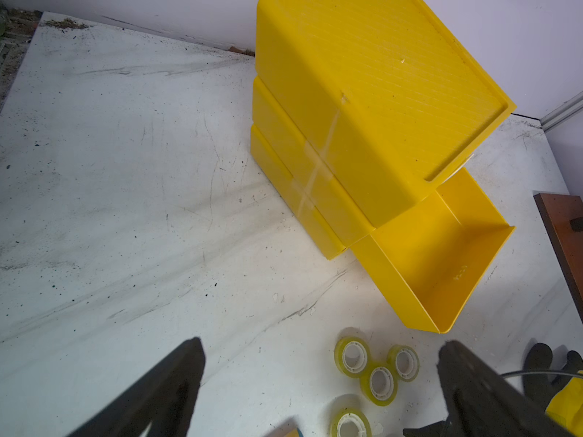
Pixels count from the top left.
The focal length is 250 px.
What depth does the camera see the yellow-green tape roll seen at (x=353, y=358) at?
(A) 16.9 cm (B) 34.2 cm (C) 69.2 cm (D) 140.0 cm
B

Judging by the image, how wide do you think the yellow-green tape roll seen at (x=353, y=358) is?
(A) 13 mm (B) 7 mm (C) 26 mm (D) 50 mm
D

